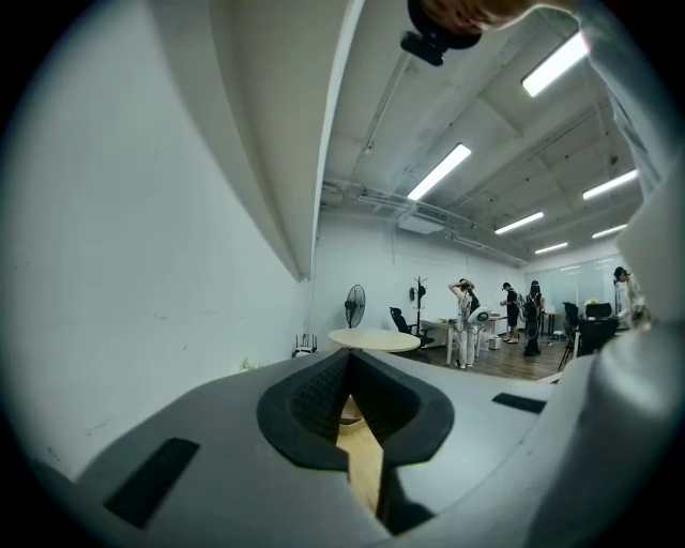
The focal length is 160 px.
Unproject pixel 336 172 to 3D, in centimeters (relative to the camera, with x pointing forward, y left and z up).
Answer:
(240.0, 11.4, 165.2)

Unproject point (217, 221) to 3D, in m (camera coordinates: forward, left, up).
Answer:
(0.244, 0.230, 0.096)

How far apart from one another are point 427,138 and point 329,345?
149.59 inches

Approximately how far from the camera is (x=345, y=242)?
3491 mm

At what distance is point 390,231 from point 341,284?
1.731 meters

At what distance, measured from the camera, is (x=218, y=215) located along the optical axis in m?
0.244

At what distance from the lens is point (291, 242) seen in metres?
1.056

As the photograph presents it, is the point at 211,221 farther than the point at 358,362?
Yes

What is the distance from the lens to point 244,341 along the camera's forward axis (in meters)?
0.426

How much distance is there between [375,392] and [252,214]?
18.78 inches

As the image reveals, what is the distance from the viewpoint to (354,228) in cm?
358.5

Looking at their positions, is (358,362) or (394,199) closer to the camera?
(358,362)

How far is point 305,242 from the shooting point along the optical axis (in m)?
1.025

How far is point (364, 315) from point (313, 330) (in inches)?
42.69

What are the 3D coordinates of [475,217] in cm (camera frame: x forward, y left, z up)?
(345.0, -349.4, 147.1)

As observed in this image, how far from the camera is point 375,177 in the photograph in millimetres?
2524

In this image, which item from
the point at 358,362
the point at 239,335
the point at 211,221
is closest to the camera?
the point at 358,362

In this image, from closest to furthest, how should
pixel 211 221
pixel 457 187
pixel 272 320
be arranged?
pixel 211 221 → pixel 272 320 → pixel 457 187

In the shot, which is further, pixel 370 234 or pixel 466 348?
pixel 370 234

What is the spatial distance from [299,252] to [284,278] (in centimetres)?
28.6

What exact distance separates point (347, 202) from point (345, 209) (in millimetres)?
167

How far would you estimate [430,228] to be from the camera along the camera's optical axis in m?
3.448

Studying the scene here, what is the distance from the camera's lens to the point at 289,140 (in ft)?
0.995
